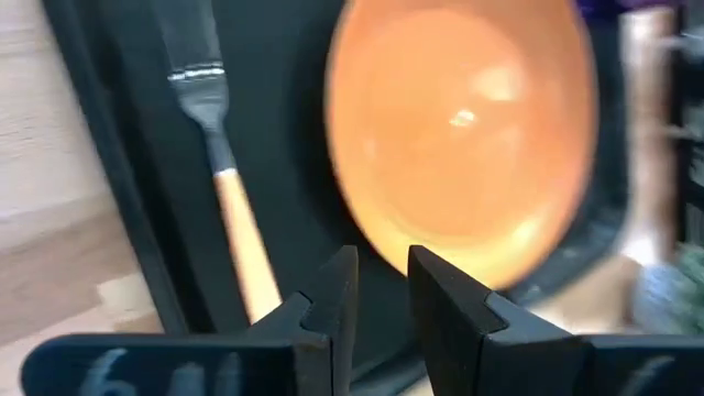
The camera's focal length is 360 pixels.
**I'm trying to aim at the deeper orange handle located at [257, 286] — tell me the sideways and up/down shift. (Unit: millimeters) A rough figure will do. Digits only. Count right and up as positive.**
(-66, -61)

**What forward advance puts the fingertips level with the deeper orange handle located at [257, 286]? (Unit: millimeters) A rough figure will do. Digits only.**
79

